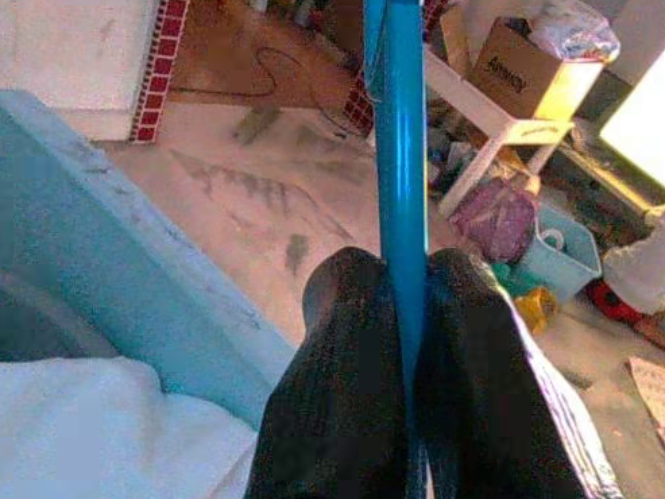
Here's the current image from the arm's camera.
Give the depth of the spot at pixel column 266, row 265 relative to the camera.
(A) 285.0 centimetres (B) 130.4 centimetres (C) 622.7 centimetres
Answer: (B) 130.4 centimetres
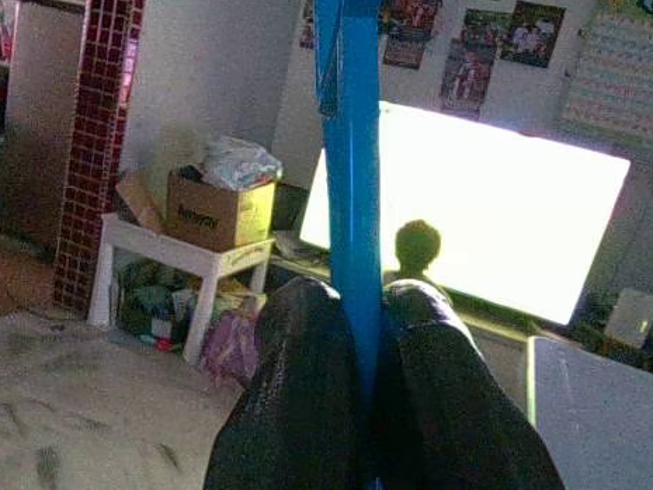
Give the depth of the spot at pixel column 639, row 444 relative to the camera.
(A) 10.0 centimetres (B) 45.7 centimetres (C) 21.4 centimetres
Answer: (B) 45.7 centimetres
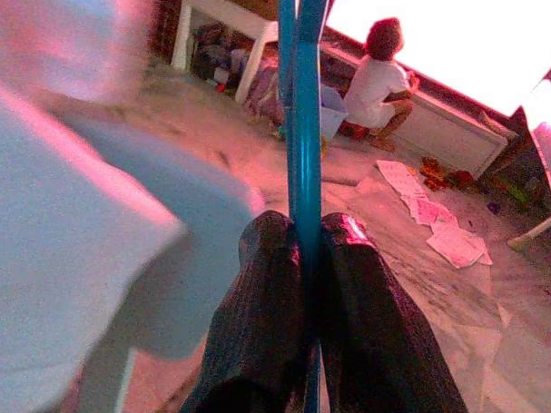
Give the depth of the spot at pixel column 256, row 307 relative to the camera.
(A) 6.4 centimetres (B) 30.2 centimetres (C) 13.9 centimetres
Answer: (A) 6.4 centimetres
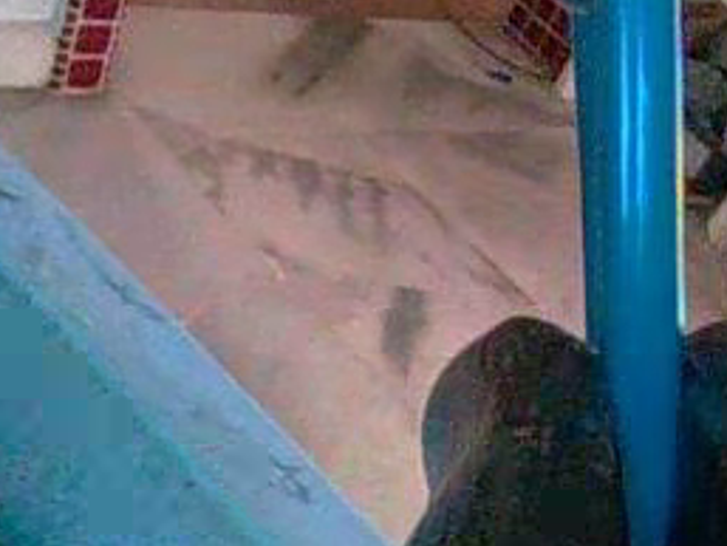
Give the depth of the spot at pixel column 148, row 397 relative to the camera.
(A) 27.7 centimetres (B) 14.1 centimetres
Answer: (A) 27.7 centimetres
